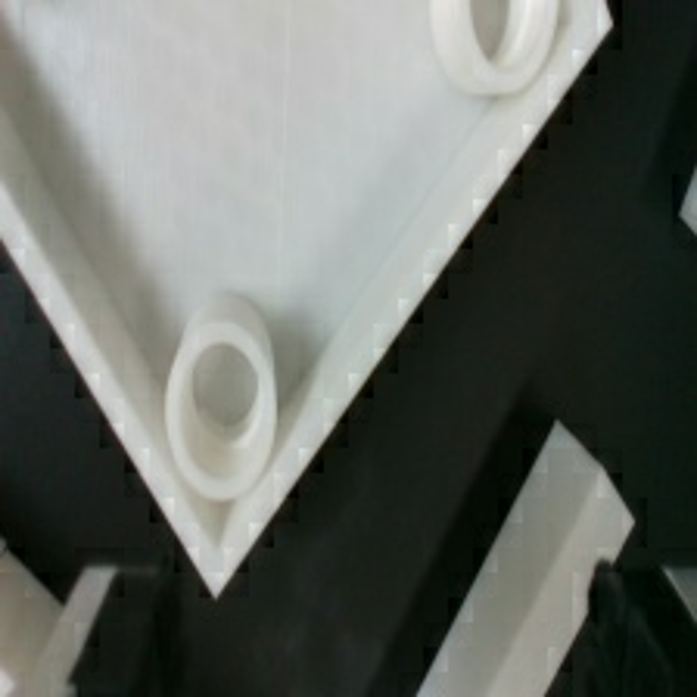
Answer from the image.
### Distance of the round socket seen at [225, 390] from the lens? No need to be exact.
roughly 177 millimetres

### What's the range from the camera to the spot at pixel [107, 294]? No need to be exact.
roughly 166 millimetres

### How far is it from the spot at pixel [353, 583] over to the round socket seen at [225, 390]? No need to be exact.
roughly 67 millimetres

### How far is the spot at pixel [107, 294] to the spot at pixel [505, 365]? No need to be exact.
roughly 148 millimetres

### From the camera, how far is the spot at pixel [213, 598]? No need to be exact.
roughly 188 millimetres

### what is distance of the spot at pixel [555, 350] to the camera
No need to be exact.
roughly 201 millimetres

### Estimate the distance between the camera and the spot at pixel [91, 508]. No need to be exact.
roughly 174 millimetres

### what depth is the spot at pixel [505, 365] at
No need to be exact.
roughly 197 millimetres

